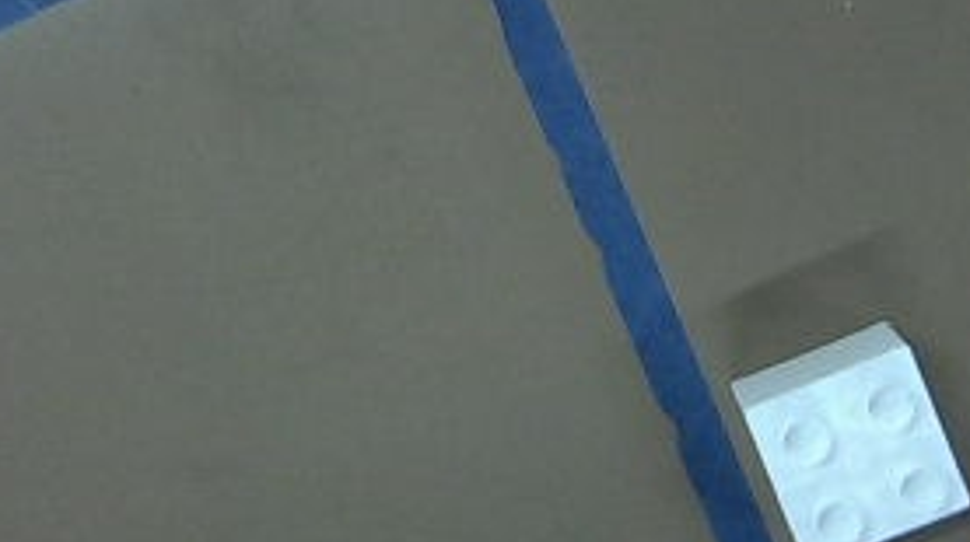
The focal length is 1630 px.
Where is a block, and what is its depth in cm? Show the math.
Location: (842, 417)
Opposite edges: (815, 352), (891, 540)
Size in pixels = sqrt((891 - 815)^2 + (540 - 352)^2) = 203 px
Physical size: about 3.6 cm
Depth = focal length * physical size / size in pixels = 1630 * 3.6 / 203 = 28.9 cm
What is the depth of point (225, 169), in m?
0.31
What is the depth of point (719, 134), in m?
0.30
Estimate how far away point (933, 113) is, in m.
0.30
